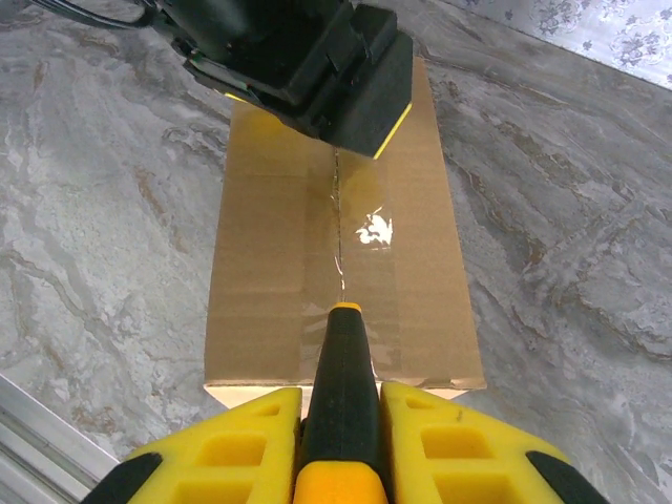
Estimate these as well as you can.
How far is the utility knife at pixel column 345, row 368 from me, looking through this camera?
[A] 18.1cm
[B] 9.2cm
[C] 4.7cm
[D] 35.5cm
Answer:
B
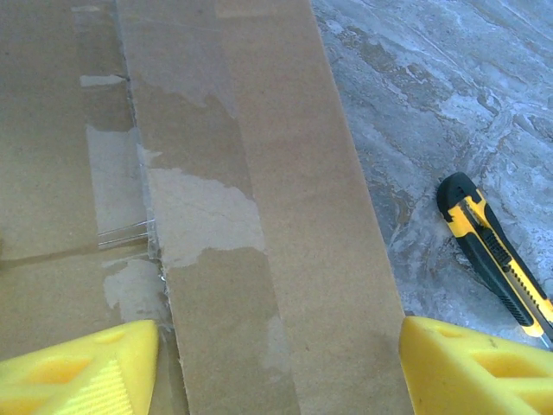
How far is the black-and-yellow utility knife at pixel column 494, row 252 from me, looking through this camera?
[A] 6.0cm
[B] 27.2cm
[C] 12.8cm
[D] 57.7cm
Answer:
B
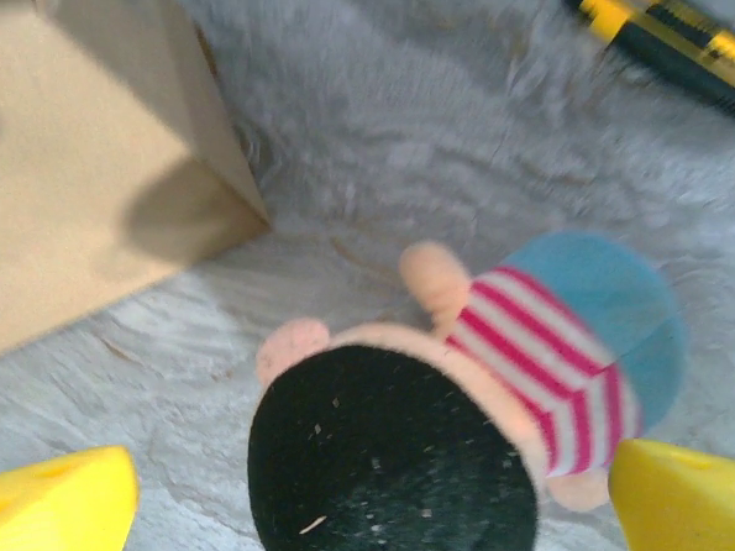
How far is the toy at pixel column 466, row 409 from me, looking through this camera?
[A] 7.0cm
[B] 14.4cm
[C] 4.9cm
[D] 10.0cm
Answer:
B
